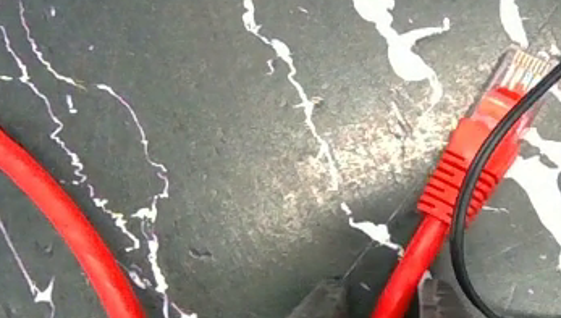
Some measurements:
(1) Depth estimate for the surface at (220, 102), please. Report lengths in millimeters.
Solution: 160mm
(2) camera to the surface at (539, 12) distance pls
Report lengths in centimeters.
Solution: 15.2cm
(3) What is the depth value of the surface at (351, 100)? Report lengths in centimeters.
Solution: 15.6cm
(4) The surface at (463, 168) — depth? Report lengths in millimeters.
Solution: 142mm
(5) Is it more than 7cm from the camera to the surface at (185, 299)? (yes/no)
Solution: yes
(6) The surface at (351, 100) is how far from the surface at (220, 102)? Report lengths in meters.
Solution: 0.028m
